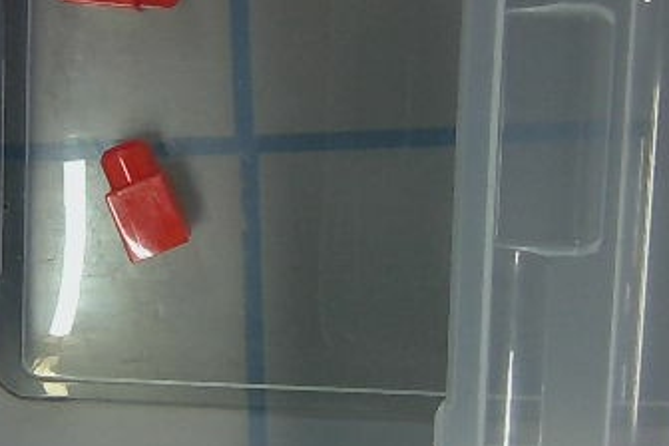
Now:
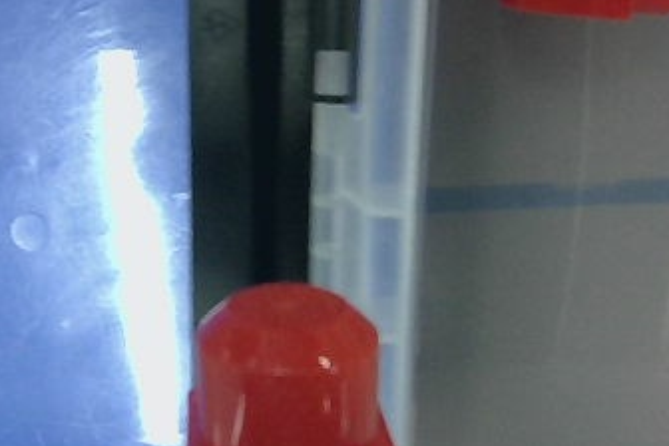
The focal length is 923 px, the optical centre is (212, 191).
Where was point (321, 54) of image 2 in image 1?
out of view
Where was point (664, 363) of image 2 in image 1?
[217, 279]
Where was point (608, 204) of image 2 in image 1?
[165, 154]
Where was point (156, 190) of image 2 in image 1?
out of view
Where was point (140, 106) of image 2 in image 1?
out of view
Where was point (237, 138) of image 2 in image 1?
out of view
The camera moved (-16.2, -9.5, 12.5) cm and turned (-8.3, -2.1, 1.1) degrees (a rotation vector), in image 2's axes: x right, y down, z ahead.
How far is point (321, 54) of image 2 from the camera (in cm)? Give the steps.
In image 1: out of view, so can't triangulate
Estimated depth: about 19.3 cm
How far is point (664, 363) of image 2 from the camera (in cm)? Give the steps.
In image 1: (217, 279)
Lens distortion: small
Corrected for the turn = (217, 279) rotated by (8.3, 2.1, -1.1) degrees = (251, 145)
Disparity in x = 251 - 664 = -413 px
Pixels from centre = 251 - 212 = 39 px
Depth = (focal length * move right - pixels from centre * move ahead) / disparity = (923 * (-16.2) - 39 * 12.5) / (-413) = (-14952.6 - 487.5) / (-413) = -15440.1 / (-413) = 37.4 cm
